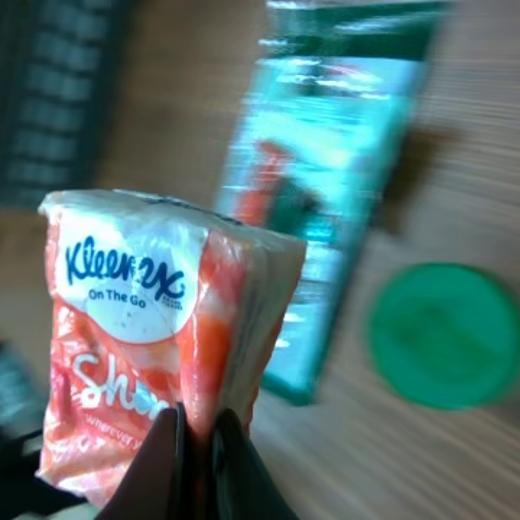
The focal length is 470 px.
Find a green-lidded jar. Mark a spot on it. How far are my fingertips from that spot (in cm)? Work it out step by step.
Where the fingertips would meet: at (198, 431), depth ≈ 9.5 cm
Green-lidded jar: at (465, 332), depth ≈ 19.5 cm
Ahead = object depth − fingertip depth = 19.5 − 9.5 = 10.0 cm
Right of the fingertips ≈ 11.2 cm
Down from the fingertips ≈ -0.4 cm
Straight-line distance = √(ahead² + right² + down²) = √(10.0² + 11.2² + (-0.4)²) = 15.0 cm
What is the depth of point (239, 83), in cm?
42.4
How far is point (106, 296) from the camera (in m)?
0.105
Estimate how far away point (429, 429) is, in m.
0.281
